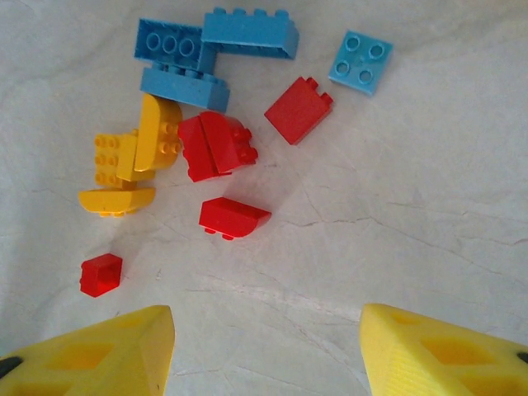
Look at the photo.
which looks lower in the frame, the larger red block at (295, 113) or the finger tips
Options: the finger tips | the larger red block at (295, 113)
the finger tips
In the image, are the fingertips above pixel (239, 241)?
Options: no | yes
no
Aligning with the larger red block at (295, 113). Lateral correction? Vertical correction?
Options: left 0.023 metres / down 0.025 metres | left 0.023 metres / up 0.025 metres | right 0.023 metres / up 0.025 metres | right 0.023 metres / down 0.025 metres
right 0.023 metres / up 0.025 metres
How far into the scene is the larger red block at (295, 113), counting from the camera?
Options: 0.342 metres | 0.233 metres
0.233 metres
